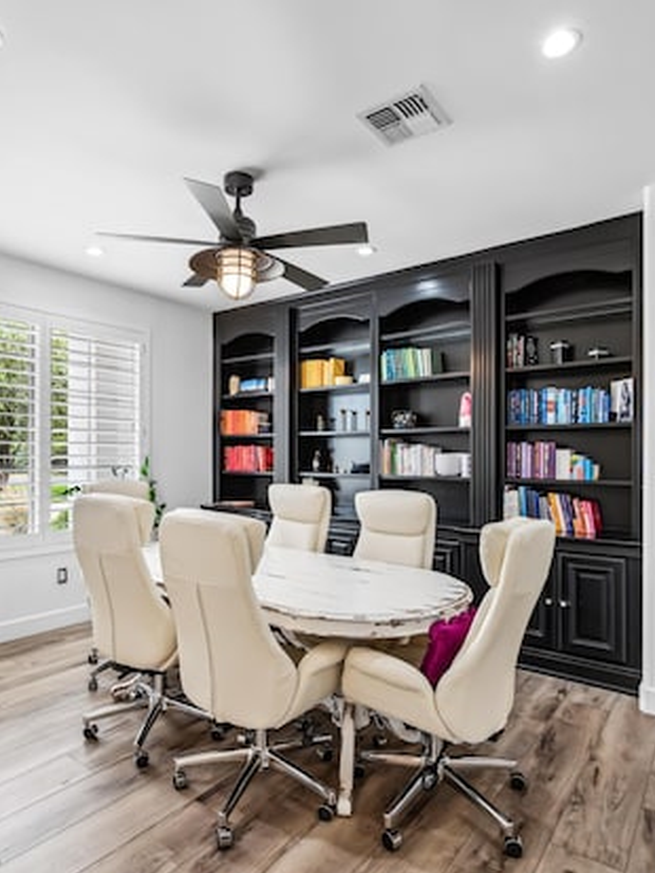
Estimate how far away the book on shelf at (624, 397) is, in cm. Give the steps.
Edges: (622, 378), (622, 422)
Real size ≈ 27.1 cm
Apparent size = 422 - 378 = 44 px
Focal length ≈ 560 px
Depth = focal length × real size / apparent size = 560 × 27.1 / 44 = 344.9 cm
